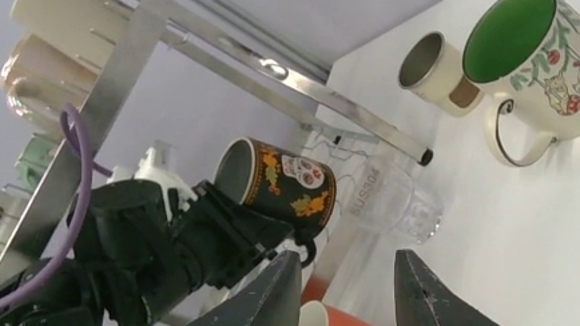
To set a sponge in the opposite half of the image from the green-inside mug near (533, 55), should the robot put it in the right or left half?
left
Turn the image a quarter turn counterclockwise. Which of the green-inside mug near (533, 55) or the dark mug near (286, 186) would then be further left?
the green-inside mug
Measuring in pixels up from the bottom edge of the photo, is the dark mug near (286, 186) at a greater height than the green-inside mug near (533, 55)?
no
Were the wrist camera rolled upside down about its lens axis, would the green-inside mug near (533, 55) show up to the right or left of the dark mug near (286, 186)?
left
